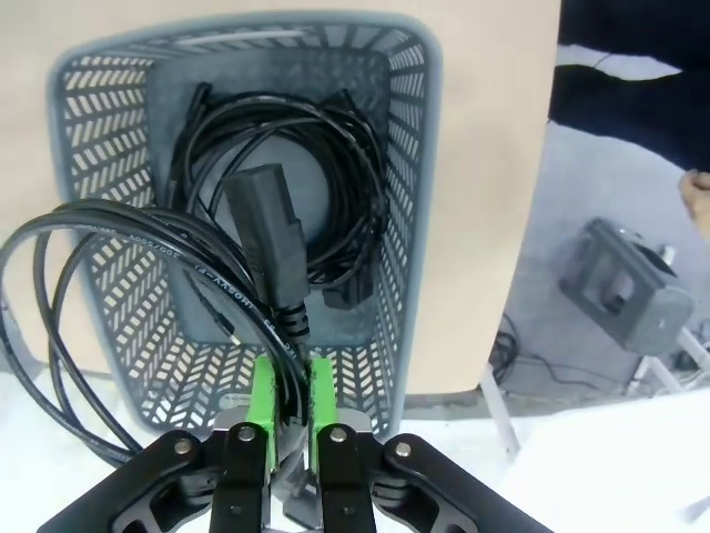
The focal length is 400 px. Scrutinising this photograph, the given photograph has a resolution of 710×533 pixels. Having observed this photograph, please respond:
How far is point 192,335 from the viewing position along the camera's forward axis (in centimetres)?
39.8

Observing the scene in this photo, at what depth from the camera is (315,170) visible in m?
0.323

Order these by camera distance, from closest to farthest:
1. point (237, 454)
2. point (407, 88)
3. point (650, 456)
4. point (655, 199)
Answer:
point (237, 454), point (407, 88), point (650, 456), point (655, 199)

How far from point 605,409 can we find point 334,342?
41.4cm

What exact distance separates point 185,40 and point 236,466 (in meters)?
0.227

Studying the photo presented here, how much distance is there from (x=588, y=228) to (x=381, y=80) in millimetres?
1275

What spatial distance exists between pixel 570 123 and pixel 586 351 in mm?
1062

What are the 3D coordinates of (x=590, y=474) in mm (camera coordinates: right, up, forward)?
(400, -336, 547)

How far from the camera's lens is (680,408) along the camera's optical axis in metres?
0.504

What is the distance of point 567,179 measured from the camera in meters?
1.190

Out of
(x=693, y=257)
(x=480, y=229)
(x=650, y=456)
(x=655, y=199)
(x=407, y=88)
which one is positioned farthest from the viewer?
(x=693, y=257)

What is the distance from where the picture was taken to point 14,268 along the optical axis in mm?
356

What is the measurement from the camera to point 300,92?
0.292m

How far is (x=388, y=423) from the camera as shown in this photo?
0.307 metres

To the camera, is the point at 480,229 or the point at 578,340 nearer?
the point at 480,229

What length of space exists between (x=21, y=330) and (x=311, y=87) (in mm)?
474

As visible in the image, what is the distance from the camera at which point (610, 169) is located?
45.86 inches

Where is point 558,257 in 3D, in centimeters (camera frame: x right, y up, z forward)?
(73.1, 7.2, 133.0)

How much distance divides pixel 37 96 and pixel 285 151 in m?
0.262

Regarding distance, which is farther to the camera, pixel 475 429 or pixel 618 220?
pixel 475 429

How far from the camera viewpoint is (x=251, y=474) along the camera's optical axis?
0.083m

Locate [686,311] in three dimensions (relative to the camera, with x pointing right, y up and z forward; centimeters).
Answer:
(108.7, -11.3, 100.5)
